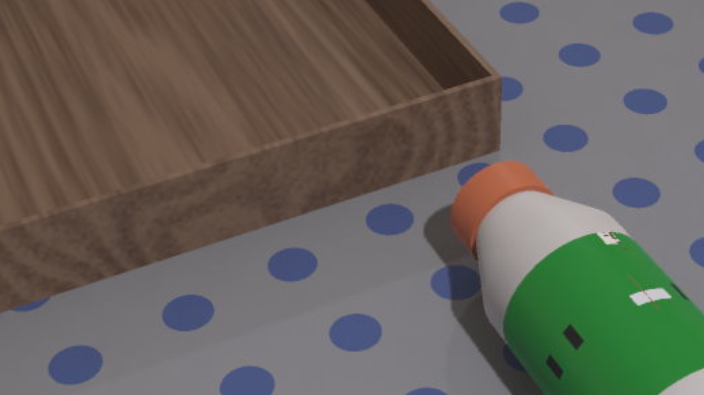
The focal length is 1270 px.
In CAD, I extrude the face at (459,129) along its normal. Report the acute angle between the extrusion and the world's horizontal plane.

0°

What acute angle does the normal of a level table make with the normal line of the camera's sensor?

51°

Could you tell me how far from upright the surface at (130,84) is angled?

90°

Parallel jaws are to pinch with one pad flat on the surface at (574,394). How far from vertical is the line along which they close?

75°

